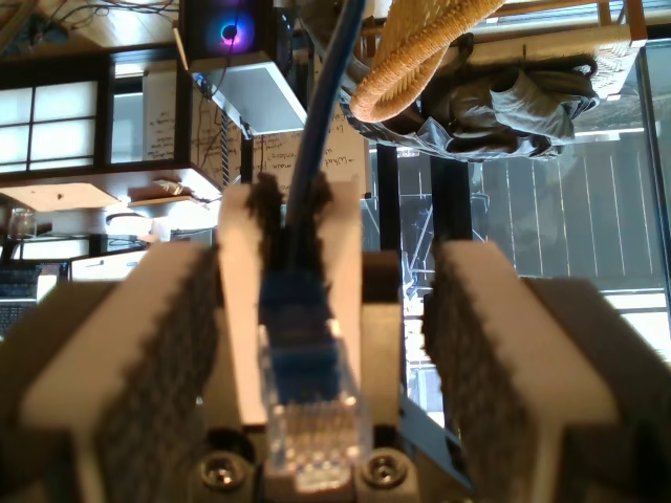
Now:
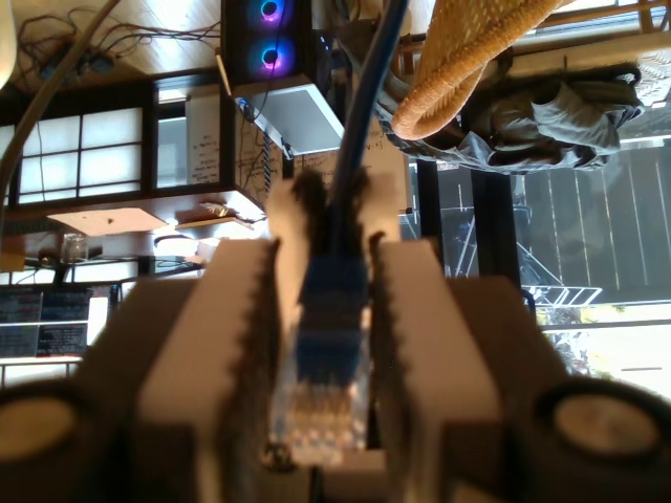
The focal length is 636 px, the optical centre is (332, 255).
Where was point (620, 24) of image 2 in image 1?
[579, 17]
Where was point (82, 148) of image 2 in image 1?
[33, 121]
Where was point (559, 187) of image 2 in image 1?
[515, 176]
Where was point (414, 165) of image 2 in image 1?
[374, 150]
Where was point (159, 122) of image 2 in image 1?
[115, 96]
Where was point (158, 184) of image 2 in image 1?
[112, 161]
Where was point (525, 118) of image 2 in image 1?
[483, 106]
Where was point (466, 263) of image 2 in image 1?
[423, 250]
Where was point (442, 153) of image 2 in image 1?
[402, 138]
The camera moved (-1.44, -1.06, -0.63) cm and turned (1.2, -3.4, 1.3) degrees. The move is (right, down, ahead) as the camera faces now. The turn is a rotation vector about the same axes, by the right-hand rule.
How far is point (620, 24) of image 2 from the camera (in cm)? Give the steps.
Match in image 1: (579, 17)
Lens distortion: small
With the camera's turn undone = (579, 17) rotated by (-1.2, 3.4, -1.3) degrees = (616, 20)
Shift in x = 616 - 620 = -4 px, too small to triangulate
Depth ≈ 179.1 cm
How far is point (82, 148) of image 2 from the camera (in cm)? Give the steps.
Match in image 1: (33, 121)
Lens distortion: small
With the camera's turn undone = (33, 121) rotated by (-1.2, 3.4, -1.3) degrees = (76, 144)
Shift in x = 76 - 82 = -6 px, too small to triangulate
Depth ≈ 232.1 cm
